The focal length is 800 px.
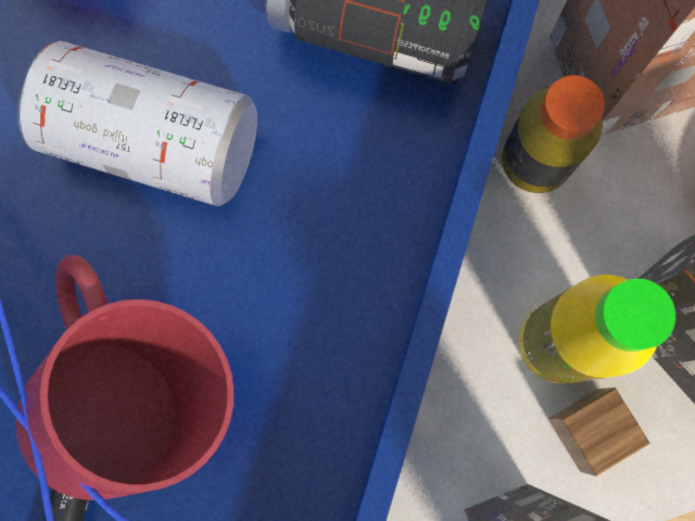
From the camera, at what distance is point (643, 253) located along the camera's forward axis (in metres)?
0.48

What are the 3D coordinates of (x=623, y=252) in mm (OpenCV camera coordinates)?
(168, -5, 486)

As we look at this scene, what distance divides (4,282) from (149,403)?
0.391 feet

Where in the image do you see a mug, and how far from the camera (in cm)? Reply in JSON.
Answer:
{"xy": [124, 394], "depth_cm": 45.7}

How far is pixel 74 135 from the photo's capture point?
446 mm

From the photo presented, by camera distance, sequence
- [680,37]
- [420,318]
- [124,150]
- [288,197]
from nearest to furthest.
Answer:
[680,37] → [420,318] → [124,150] → [288,197]

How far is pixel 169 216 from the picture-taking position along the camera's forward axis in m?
0.49

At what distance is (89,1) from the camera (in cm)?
52.3

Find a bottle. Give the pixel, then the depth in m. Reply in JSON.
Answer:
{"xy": [596, 329], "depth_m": 0.353}

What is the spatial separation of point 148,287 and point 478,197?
206 millimetres

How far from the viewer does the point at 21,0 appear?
52.4 cm

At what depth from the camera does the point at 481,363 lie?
1.560 feet

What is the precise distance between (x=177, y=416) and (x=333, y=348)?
0.10m

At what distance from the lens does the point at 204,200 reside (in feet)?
1.51

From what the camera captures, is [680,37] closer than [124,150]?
Yes

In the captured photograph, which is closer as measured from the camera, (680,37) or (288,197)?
(680,37)

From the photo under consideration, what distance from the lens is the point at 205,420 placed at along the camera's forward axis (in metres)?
0.41

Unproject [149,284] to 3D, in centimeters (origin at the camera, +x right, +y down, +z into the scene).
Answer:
(-12.0, 1.5, 48.7)

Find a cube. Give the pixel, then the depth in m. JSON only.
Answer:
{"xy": [598, 431], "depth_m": 0.433}

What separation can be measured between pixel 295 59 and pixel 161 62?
0.09m
